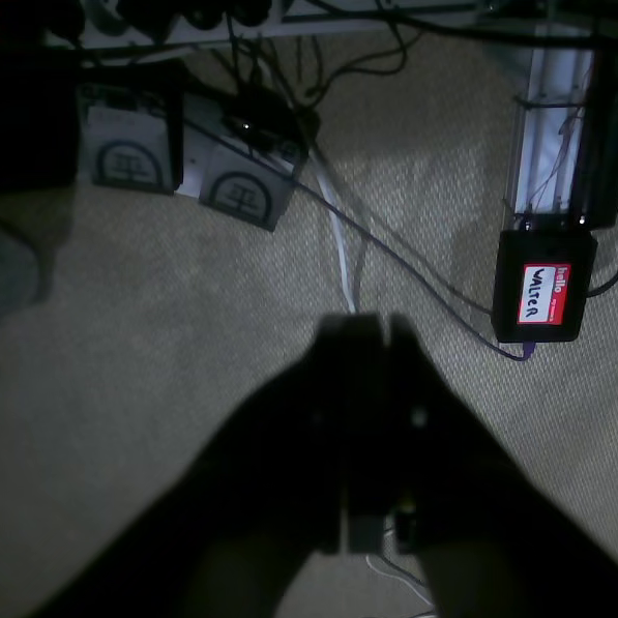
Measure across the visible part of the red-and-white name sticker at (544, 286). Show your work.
True span ~ 6.9 cm
Edges: (540, 324), (548, 263)
Span in pixels = sqrt((548 - 540)**2 + (324 - 263)**2) = 62 px
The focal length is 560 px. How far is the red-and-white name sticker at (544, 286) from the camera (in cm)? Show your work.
Distance = focal length * true span / span in pixels = 560 * 6.9 / 62 = 62.3 cm
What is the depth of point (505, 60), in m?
0.529
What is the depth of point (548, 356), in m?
0.724
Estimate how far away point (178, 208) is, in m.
0.631
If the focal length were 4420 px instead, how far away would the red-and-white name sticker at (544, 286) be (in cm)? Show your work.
Distance = focal length * true span / span in pixels = 4420 * 6.9 / 62 = 491.9 cm
